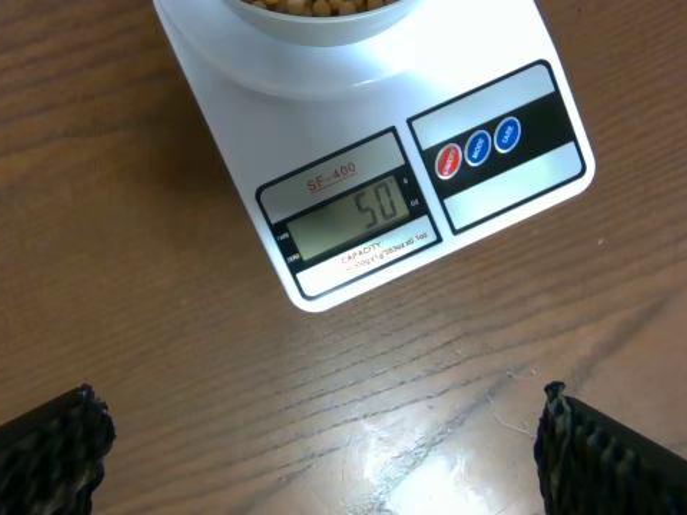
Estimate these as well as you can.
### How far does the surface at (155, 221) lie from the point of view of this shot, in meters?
~0.219m.

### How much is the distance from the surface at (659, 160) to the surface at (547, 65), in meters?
~0.078m.

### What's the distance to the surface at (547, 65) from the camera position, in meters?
~0.205m.

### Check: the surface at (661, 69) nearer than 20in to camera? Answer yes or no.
Yes.

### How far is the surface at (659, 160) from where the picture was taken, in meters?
~0.229m.

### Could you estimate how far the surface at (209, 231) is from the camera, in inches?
~8.7in.

